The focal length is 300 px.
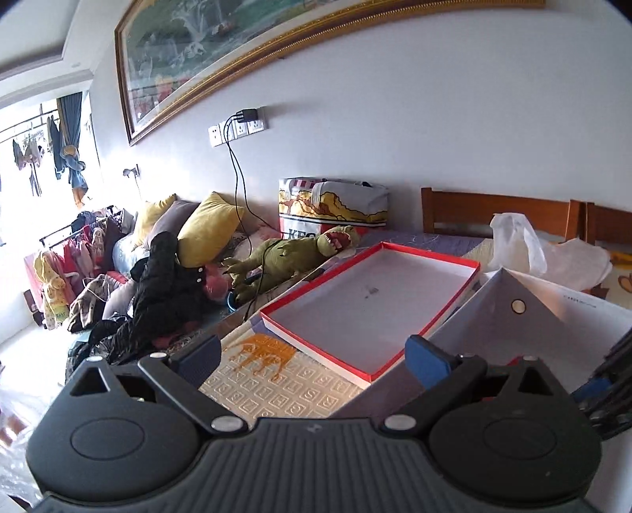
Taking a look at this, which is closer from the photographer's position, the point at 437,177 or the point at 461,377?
the point at 461,377

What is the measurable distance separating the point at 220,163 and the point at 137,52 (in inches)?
42.96

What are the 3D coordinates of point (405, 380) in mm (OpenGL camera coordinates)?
(69, -85, -204)

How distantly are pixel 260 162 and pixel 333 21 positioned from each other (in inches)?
22.92

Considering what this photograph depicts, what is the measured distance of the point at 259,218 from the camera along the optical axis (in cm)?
114.4

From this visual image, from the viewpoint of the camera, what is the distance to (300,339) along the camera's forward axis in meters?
0.38

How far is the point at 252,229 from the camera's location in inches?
44.80

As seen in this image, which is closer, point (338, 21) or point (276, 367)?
point (276, 367)

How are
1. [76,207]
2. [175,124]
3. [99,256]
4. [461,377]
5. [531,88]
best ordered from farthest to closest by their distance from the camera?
[76,207] → [99,256] → [175,124] → [531,88] → [461,377]

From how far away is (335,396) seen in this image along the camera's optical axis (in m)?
0.31

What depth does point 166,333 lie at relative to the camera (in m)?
0.88

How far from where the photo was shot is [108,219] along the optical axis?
2.02 metres

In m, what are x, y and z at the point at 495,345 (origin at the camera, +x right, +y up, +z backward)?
(0.218, -0.094, -0.298)

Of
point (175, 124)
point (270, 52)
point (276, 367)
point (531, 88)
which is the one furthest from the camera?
point (175, 124)

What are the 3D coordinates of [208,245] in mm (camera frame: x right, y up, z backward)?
(-397, 85, -1063)

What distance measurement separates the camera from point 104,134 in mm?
1889

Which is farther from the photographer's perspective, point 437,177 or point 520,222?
point 437,177

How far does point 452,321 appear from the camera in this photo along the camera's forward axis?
0.24 m

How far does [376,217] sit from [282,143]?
42.6cm

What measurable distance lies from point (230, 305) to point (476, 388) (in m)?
0.70

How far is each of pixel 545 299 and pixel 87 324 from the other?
199.0 cm

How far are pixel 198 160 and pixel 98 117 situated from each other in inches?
69.81

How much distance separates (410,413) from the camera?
0.07 m
